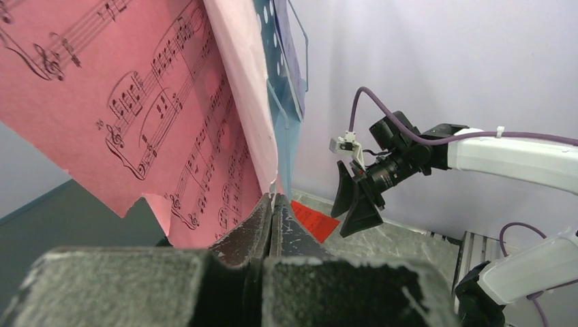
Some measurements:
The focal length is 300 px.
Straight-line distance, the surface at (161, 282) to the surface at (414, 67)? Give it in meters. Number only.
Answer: 0.77
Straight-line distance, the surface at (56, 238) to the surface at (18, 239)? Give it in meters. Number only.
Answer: 0.06
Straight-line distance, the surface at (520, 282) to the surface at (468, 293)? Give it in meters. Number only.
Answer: 0.10
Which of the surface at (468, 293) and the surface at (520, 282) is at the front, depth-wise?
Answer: surface at (520, 282)
